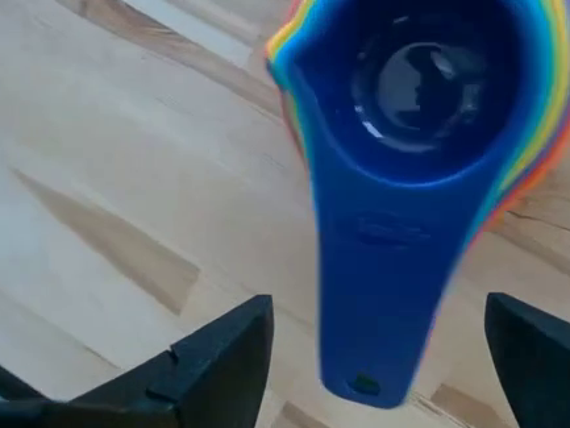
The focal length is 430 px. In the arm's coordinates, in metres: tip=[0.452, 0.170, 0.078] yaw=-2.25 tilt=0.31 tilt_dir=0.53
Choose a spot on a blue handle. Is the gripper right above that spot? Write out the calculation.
Blue handle: at (382, 303)
Where the gripper would land: (395, 296)
Gap right in the image ≈ -0.004 m
Gap up in the image ≈ -0.003 m
Image right, in the arm's axes = (cos(yaw), sin(yaw)) = (cos(-2.25), sin(-2.25)) = (-0.628, -0.778)
Image up, in the arm's axes = (-sin(yaw), cos(yaw)) = (0.778, -0.628)
Move = gap right · image right + gap up · image up = -0.004 · (-0.628, -0.778) + (-0.003) · (0.778, -0.628) = (0.000, 0.005) m
Target = tip + move = (0.452, 0.170) + (0.000, 0.005) = (0.452, 0.175) m
Distance to move = √(0.000² + 0.005²) = 0.005 m
Lined up (within 0.02 m)? 0.005 < 0.02, so yes
